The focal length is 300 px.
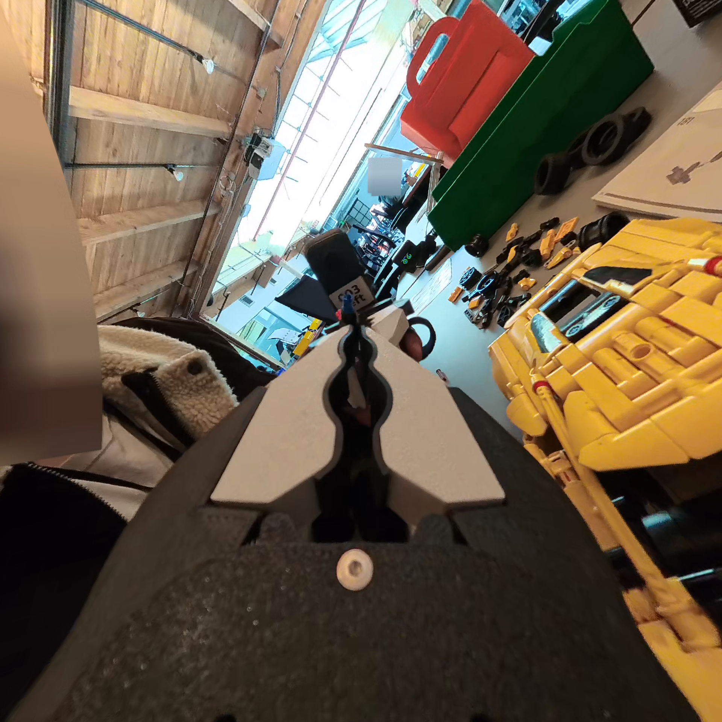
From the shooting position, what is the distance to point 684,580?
0.079 m

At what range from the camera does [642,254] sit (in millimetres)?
146

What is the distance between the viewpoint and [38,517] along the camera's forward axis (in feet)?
0.695

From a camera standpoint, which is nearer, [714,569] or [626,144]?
[714,569]

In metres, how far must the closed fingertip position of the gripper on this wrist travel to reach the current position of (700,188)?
0.244

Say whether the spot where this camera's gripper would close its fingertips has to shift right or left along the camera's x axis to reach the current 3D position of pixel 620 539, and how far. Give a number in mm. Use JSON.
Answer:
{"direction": "right", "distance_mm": 74}

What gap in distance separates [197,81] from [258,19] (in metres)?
0.946

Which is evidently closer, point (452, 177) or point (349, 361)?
point (349, 361)

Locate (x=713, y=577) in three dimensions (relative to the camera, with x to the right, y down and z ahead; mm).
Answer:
(87, 53, 75)

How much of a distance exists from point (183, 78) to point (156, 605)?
4.925 meters

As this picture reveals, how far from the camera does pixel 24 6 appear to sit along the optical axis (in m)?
1.940

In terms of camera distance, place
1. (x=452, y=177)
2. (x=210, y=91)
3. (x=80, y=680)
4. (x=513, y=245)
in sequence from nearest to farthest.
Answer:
(x=80, y=680), (x=513, y=245), (x=452, y=177), (x=210, y=91)

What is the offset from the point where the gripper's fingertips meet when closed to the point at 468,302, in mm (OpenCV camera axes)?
(147, -65, 262)

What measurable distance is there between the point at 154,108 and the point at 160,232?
163.8 cm

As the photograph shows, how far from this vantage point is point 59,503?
0.727ft

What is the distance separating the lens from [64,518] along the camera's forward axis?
218 millimetres

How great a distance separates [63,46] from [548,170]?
3.140 m

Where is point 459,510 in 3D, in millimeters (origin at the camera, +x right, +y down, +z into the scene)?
(20, 31, 62)

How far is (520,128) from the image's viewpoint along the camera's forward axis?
0.389 meters

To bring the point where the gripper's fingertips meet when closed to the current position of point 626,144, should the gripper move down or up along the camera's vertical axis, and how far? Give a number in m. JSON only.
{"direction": "up", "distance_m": 0.195}

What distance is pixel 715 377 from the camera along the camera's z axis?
80 millimetres

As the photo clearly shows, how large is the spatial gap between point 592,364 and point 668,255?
7.3 cm

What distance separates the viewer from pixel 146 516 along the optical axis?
6.1 cm

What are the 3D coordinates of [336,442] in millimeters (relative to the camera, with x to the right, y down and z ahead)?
(-6, 21, 77)

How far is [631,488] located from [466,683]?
103 mm

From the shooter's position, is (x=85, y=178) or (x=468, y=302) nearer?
(x=468, y=302)

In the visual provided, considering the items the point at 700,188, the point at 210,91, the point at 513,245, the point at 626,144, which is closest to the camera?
the point at 700,188
